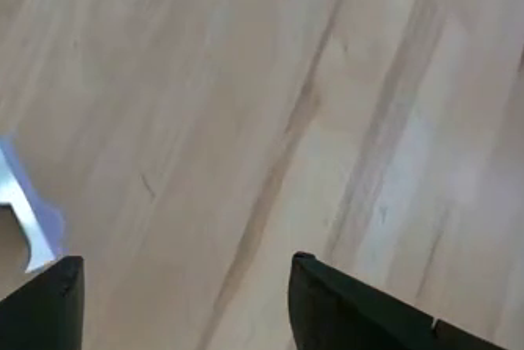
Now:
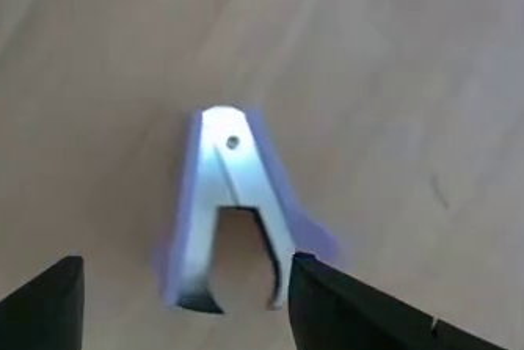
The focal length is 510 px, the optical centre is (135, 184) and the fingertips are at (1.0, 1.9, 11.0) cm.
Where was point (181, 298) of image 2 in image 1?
out of view
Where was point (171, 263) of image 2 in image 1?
out of view
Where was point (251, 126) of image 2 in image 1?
[3, 148]
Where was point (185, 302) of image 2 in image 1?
out of view
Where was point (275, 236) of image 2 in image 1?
[25, 223]
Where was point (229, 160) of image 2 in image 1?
out of view
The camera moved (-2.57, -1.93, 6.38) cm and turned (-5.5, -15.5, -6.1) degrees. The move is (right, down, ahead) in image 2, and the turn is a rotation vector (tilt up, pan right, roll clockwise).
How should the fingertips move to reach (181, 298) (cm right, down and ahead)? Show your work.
In image 1: out of view, so can't triangulate
Depth by eye ≈ 12.8 cm
Right of the camera = (x − centre x) × depth / focal length = (181 − 135) × 12.8 / 510 = 1.2 cm
Down from the camera = (y − centre y) × depth / focal length = (298 − 184) × 12.8 / 510 = 2.9 cm
From the fingertips = (right, down, depth) − fingertips = (1.2, 2.9, 12.8) − (1.0, 1.9, 11.0) = (0.2, 1.0, 1.8) cm
Between the fingers? maybe
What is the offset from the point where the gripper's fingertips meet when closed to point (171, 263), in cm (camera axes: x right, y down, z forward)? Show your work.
In image 1: out of view, so can't triangulate
Depth by eye ≈ 13.3 cm
Right of the camera = (x − centre x) × depth / focal length = (171 − 135) × 13.3 / 510 = 0.9 cm
Down from the camera = (y − centre y) × depth / focal length = (263 − 184) × 13.3 / 510 = 2.1 cm
From the fingertips = (right, down, depth) − fingertips = (0.9, 2.1, 13.3) − (1.0, 1.9, 11.0) = (-0.1, 0.2, 2.3) cm
Between the fingers? no
